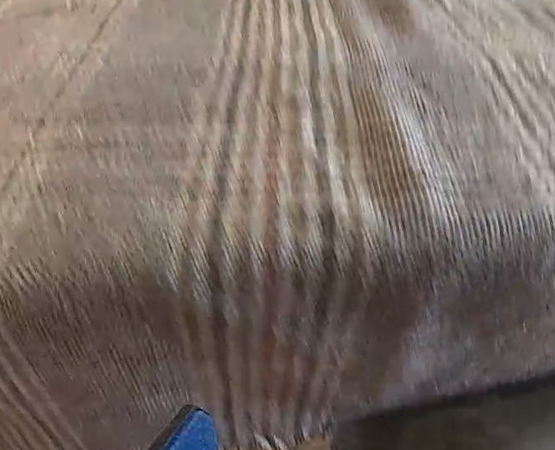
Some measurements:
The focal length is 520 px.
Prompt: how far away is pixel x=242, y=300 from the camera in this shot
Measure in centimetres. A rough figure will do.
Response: roughly 16 cm

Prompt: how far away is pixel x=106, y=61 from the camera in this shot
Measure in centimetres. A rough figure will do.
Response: roughly 24 cm

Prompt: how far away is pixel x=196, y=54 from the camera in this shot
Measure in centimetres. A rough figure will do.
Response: roughly 24 cm

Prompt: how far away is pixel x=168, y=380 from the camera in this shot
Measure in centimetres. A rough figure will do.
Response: roughly 18 cm

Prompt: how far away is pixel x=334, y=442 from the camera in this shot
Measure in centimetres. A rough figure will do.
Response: roughly 25 cm

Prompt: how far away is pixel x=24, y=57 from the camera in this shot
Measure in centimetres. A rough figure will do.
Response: roughly 26 cm

